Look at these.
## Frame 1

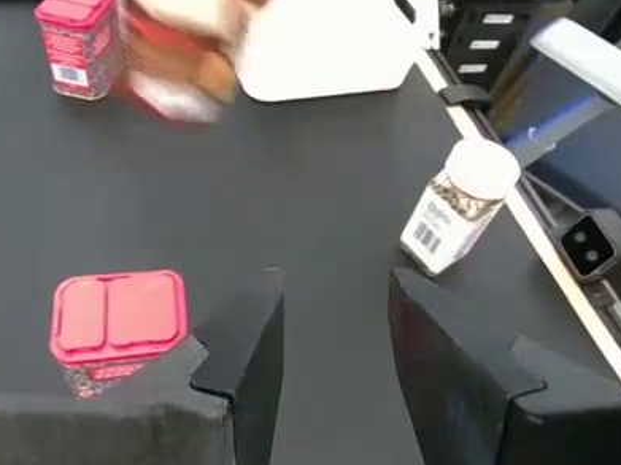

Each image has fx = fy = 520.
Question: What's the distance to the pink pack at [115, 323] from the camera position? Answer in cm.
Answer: 26.0 centimeters

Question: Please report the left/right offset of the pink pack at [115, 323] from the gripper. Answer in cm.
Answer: left by 9.9 centimeters

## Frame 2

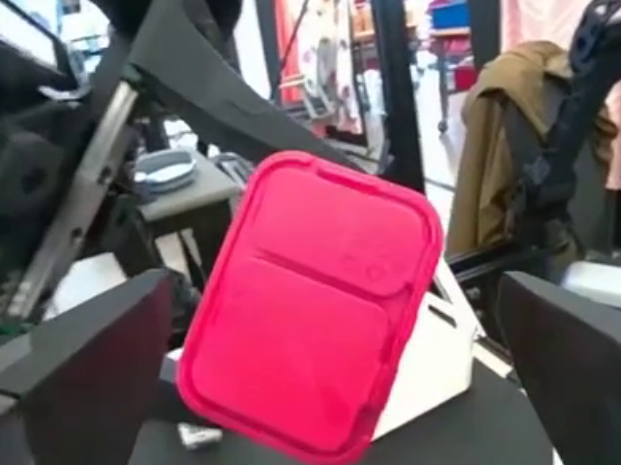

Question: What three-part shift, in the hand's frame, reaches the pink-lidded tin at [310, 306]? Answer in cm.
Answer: left by 0.6 centimeters, down by 0.4 centimeters and forward by 0.5 centimeters

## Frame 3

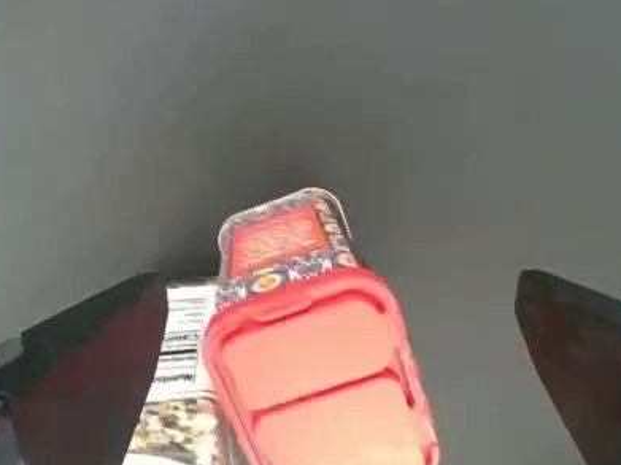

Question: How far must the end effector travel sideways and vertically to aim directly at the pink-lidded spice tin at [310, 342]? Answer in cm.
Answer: left by 0.5 centimeters and down by 1.4 centimeters

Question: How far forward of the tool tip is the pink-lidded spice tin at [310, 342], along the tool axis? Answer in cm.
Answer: 0.6 centimeters

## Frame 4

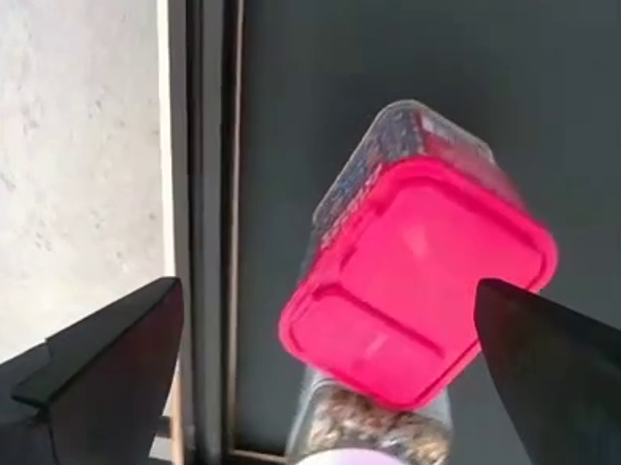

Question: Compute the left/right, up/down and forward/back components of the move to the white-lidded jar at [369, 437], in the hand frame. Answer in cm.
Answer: right by 1.1 centimeters, down by 4.6 centimeters and forward by 1.0 centimeters

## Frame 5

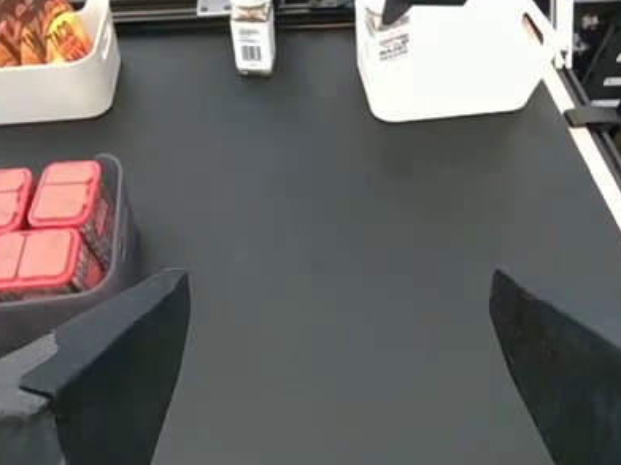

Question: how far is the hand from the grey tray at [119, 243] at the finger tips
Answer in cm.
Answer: 32.2 centimeters

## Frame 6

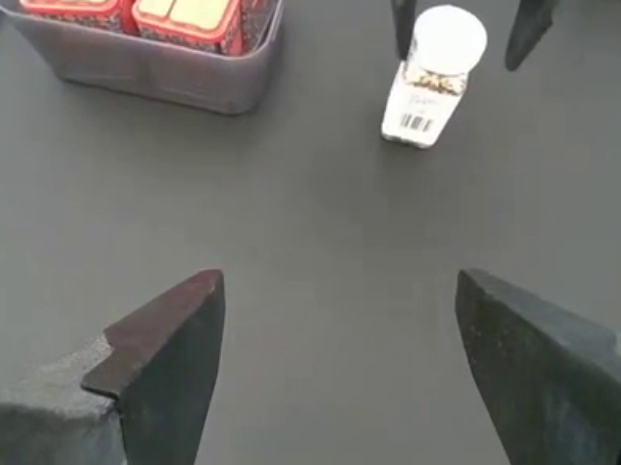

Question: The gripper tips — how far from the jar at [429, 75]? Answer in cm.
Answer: 24.5 centimeters

